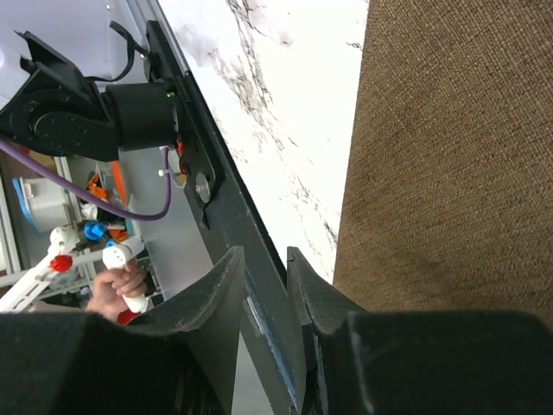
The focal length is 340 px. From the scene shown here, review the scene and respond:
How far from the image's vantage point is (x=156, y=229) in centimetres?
59.6

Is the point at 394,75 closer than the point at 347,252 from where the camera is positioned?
Yes

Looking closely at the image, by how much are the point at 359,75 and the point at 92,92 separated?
25.6 centimetres

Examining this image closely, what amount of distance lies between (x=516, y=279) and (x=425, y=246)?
3.4cm

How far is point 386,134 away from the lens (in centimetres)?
14.0

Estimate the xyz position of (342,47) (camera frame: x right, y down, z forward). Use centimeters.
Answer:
(2.9, -7.3, 15.2)

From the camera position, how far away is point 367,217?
0.527ft

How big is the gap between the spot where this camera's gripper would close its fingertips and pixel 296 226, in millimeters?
74

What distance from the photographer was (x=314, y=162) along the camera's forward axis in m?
0.189

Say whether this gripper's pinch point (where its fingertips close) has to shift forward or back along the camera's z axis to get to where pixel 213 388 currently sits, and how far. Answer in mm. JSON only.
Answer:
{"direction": "back", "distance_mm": 68}

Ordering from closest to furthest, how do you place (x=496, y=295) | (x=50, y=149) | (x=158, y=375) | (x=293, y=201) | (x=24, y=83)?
1. (x=158, y=375)
2. (x=496, y=295)
3. (x=293, y=201)
4. (x=24, y=83)
5. (x=50, y=149)

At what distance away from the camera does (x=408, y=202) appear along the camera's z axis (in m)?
0.140

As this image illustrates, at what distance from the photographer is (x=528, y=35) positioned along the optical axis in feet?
0.300

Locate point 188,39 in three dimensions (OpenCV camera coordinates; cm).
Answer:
(-7.9, -14.8, 29.4)

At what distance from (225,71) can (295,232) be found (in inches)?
5.16

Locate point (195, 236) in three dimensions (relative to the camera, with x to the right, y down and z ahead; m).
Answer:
(-0.100, 0.033, 0.407)

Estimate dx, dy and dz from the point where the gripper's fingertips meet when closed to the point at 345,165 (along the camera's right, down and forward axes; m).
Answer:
(0.039, -0.041, 0.021)

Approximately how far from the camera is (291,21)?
0.176m

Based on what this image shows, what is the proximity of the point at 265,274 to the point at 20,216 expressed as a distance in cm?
219.8

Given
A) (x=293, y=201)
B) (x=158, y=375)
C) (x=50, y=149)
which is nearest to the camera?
(x=158, y=375)

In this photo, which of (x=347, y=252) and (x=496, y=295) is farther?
(x=347, y=252)

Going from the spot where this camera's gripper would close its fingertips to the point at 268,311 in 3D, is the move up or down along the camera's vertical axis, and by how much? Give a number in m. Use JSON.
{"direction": "down", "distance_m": 0.067}

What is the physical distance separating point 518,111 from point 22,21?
2.076 ft

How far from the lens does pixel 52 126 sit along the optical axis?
0.854ft

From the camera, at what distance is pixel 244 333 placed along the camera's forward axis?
13.51 inches

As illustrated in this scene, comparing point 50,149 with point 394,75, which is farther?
point 50,149

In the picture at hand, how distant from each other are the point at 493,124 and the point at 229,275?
95 mm
